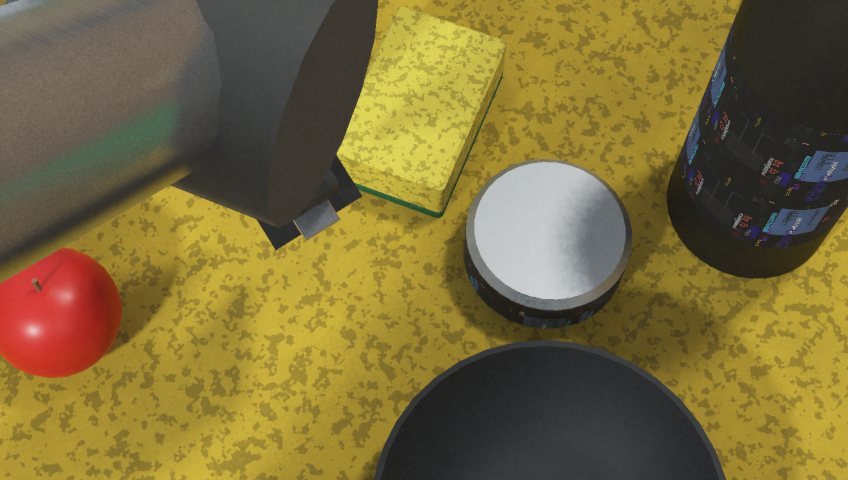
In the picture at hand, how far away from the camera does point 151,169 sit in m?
0.314

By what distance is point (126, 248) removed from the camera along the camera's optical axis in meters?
0.697

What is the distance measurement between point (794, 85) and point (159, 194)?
1.126 ft

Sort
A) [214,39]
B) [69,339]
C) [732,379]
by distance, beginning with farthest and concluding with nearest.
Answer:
1. [732,379]
2. [69,339]
3. [214,39]

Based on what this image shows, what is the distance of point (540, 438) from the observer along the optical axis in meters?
0.651

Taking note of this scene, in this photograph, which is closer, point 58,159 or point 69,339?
point 58,159

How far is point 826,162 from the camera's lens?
0.578m

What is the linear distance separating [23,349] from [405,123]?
22.3cm

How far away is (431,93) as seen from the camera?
699mm

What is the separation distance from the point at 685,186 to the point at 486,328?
125 millimetres

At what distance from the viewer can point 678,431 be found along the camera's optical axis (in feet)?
2.034

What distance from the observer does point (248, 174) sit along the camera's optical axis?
1.125ft

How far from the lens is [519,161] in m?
0.724

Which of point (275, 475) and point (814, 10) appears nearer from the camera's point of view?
point (814, 10)

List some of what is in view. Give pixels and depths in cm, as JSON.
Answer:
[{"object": "can", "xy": [546, 243], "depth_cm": 66.5}]

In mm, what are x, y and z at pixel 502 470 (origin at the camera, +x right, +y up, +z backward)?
(39, -113, -647)

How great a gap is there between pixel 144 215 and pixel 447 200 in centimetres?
16.3

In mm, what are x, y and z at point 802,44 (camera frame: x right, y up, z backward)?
(149, 77, -517)
